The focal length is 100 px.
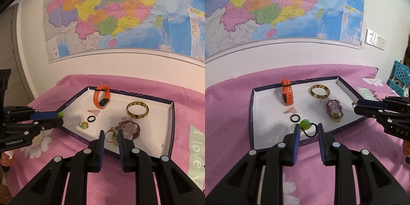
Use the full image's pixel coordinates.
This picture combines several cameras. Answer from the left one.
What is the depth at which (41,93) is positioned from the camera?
103.3 centimetres

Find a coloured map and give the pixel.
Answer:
(125,23)

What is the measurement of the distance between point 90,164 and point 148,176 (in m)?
0.045

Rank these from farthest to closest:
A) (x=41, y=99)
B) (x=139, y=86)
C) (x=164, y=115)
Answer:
(x=41, y=99), (x=139, y=86), (x=164, y=115)

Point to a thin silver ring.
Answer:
[109,135]

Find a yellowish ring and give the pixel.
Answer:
[83, 125]

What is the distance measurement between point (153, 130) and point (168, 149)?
6.3 cm

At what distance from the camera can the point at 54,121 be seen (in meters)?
0.148

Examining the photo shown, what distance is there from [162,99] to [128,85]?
0.479ft

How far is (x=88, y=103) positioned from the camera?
318 mm

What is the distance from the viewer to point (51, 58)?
0.556 meters

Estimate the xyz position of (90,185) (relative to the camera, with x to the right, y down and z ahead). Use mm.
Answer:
(-25, 140, 119)

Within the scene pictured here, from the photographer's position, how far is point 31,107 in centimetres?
16.6

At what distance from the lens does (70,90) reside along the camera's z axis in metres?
0.437

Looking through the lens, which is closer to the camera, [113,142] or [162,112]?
[113,142]

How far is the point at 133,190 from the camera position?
9.9 cm

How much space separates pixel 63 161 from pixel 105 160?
11.6 cm

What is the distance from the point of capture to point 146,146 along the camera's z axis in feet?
0.531

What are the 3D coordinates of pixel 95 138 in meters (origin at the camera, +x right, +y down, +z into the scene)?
(-0.015, 0.079, 0.202)

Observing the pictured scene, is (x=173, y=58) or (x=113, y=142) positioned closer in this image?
(x=113, y=142)
